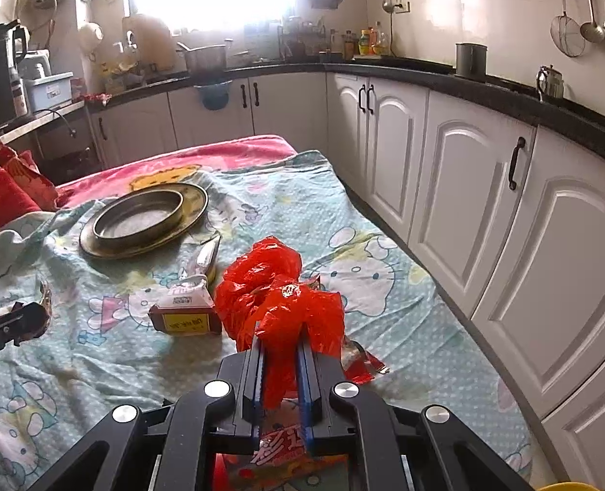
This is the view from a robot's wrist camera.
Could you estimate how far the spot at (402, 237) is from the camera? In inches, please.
44.9
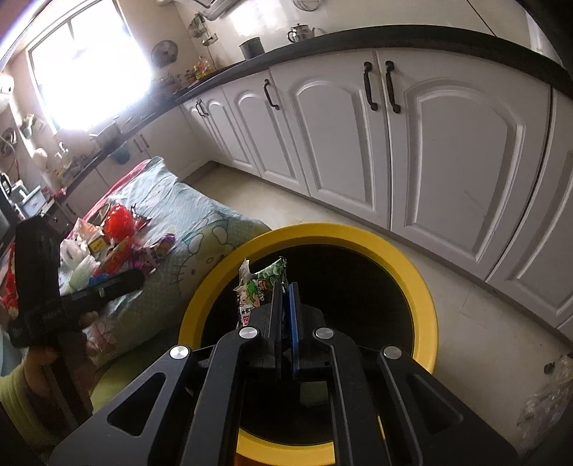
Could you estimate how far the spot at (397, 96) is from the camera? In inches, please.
14.7
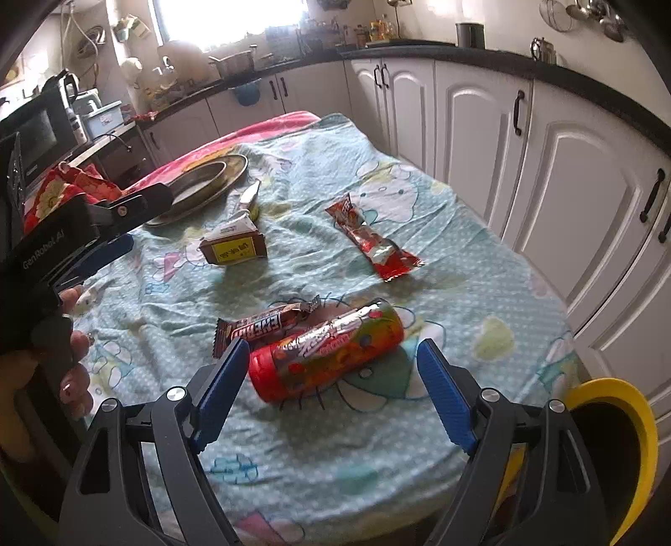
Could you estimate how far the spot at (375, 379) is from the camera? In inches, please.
5.6
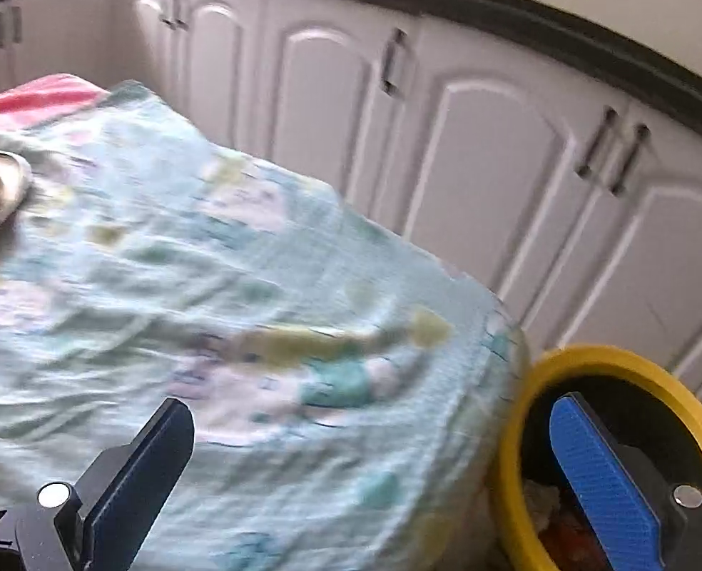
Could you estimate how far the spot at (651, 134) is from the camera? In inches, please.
20.9
